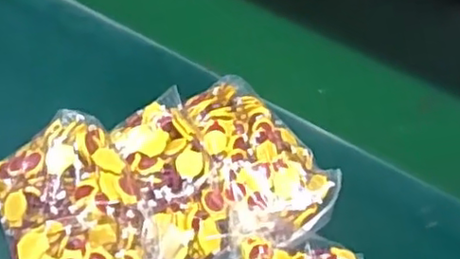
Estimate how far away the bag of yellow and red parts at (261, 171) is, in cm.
51.7
